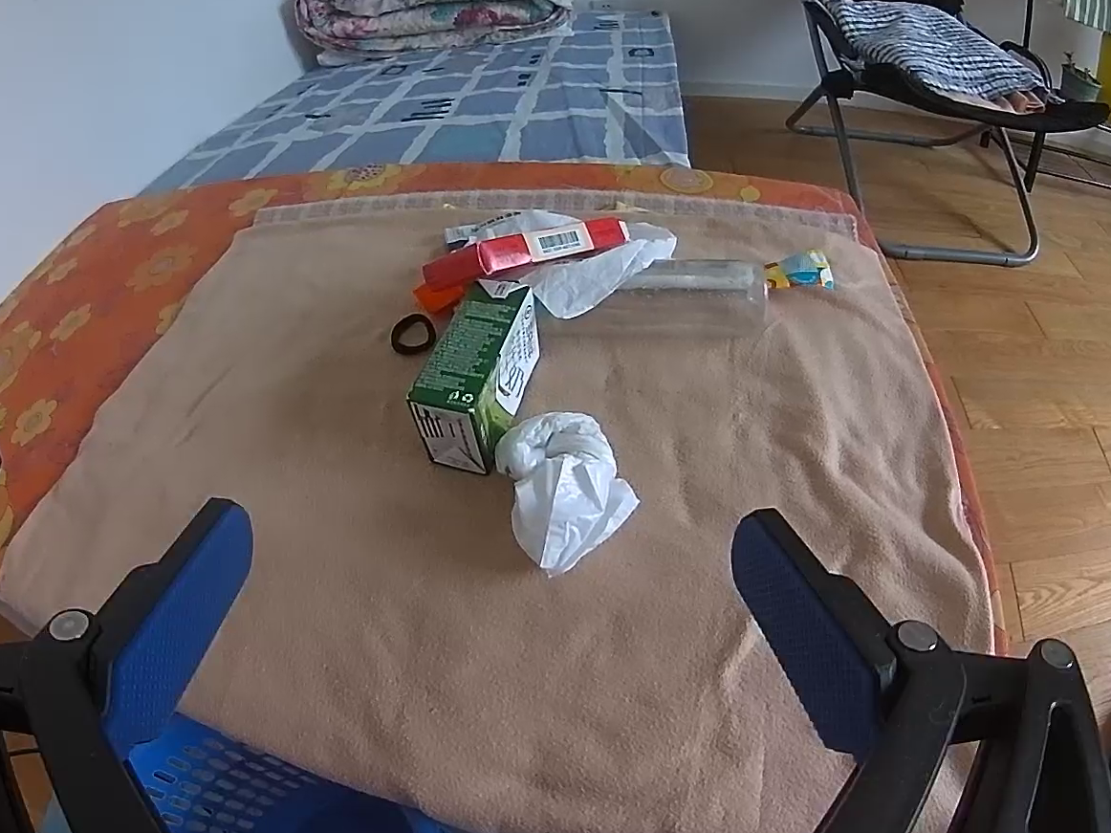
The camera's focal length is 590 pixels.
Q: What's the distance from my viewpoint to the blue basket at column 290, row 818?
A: 38 centimeters
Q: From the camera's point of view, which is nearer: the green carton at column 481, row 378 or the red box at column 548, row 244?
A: the green carton
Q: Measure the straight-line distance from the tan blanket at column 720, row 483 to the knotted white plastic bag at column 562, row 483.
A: 11 centimeters
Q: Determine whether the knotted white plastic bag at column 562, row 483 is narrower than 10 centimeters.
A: yes
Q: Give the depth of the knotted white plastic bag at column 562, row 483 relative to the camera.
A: 28 centimeters
